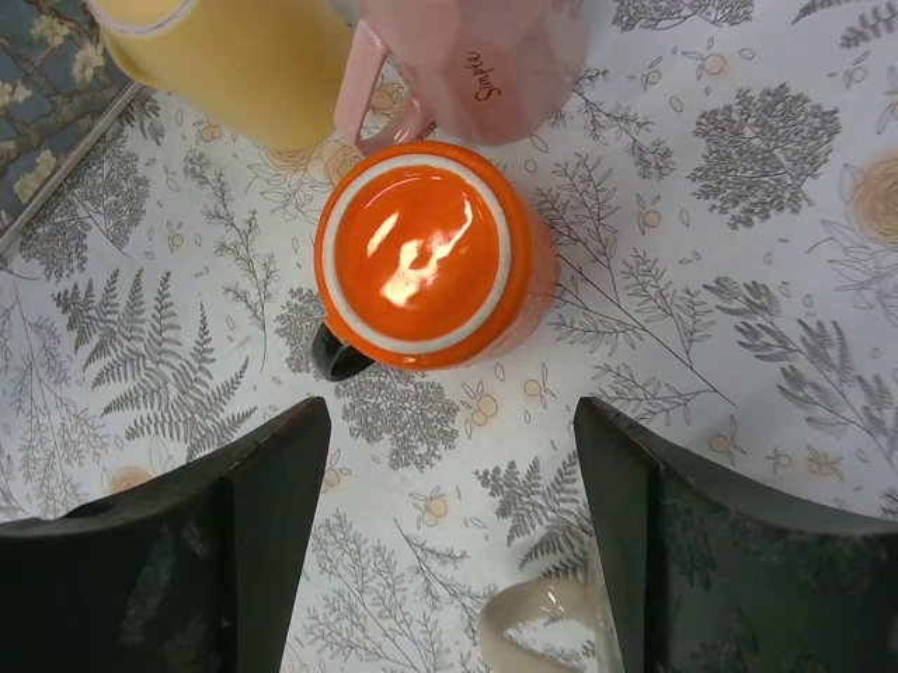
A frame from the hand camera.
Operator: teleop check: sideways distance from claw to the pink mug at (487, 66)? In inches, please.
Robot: Right: 0.6 in.
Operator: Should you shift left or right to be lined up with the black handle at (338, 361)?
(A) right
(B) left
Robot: B
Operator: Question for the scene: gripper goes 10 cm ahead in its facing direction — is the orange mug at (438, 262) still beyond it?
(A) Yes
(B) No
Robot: B
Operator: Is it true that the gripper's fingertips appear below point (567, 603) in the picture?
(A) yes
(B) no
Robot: B
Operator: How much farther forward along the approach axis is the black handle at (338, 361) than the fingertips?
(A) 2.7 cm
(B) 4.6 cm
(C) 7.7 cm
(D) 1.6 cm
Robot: C
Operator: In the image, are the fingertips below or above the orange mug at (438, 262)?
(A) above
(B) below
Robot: B
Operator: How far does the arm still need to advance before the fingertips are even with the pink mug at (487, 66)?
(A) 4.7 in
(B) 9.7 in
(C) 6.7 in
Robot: A
